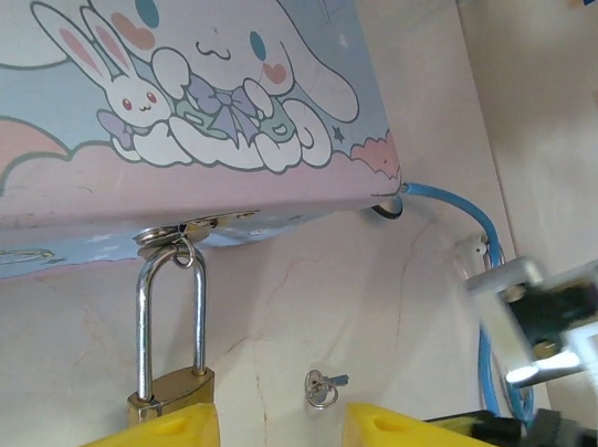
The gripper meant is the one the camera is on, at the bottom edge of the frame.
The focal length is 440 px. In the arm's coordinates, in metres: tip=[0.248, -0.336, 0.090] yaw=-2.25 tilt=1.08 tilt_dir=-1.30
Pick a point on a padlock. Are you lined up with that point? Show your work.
Padlock: at (171, 389)
Going straight down, the gripper lands at: (114, 426)
Gap right in the image ~ 0.008 m
Gap up in the image ~ 0.011 m
Image right, in the arm's axes = (cos(yaw), sin(yaw)) = (cos(-2.25), sin(-2.25)) = (-0.628, -0.778)
Image up, in the arm's axes = (-sin(yaw), cos(yaw)) = (0.778, -0.628)
Move = gap right * image right + gap up * image up = 0.008 * (-0.628, -0.778) + 0.011 * (0.778, -0.628) = (0.004, -0.013) m
Target = tip + move = (0.248, -0.336) + (0.004, -0.013) = (0.252, -0.349) m
Length of the move = sqrt(0.004**2 + (-0.013)**2) = 0.014 m
Lined up (within 0.02 m)? 0.014 < 0.02, so yes
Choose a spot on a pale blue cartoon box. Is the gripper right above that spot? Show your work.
Pale blue cartoon box: at (251, 166)
Going straight down, the gripper lands at: (114, 426)
Gap right in the image ~ -0.012 m, after correcting for the viewing angle (in raw pixels, the point is right of the landing spot)
Gap up in the image ~ 0.059 m
Image right, in the arm's axes = (cos(yaw), sin(yaw)) = (cos(-2.25), sin(-2.25)) = (-0.628, -0.778)
Image up, in the arm's axes = (-sin(yaw), cos(yaw)) = (0.778, -0.628)
Move = gap right * image right + gap up * image up = -0.012 * (-0.628, -0.778) + 0.059 * (0.778, -0.628) = (0.053, -0.028) m
Target = tip + move = (0.248, -0.336) + (0.053, -0.028) = (0.301, -0.364) m
Length of the move = sqrt(0.053**2 + (-0.028)**2) = 0.060 m
Lined up (within 0.02 m)? 0.060 >= 0.02, so no
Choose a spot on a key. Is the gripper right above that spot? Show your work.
Key: at (320, 389)
Going straight down, the gripper lands at: (114, 426)
Gap right in the image ~ 0.105 m
Gap up in the image ~ 0.017 m
Image right, in the arm's axes = (cos(yaw), sin(yaw)) = (cos(-2.25), sin(-2.25)) = (-0.628, -0.778)
Image up, in the arm's axes = (-sin(yaw), cos(yaw)) = (0.778, -0.628)
Move = gap right * image right + gap up * image up = 0.105 * (-0.628, -0.778) + 0.017 * (0.778, -0.628) = (-0.053, -0.092) m
Target = tip + move = (0.248, -0.336) + (-0.053, -0.092) = (0.195, -0.428) m
Length of the move = sqrt((-0.053)**2 + (-0.092)**2) = 0.106 m
Lined up (within 0.02 m)? 0.106 >= 0.02, so no
